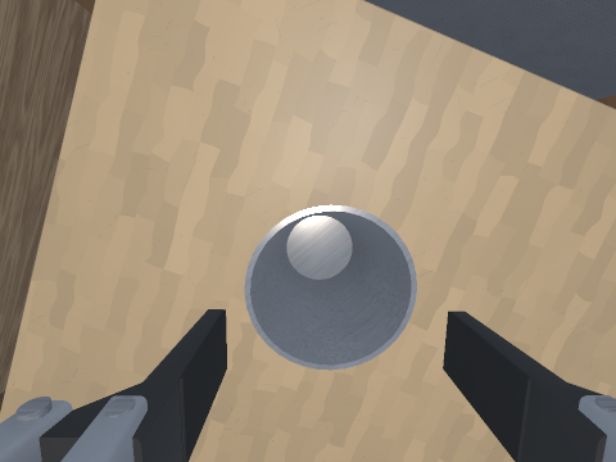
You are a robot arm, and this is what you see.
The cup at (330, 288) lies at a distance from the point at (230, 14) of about 22.6 cm.
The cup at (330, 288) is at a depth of 23.2 cm.
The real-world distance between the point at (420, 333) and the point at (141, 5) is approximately 35.4 cm.
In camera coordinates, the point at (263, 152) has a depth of 23.4 cm.
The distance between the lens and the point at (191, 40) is 21.9 cm.
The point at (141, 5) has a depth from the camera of 21.4 cm.
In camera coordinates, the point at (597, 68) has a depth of 62.9 cm.
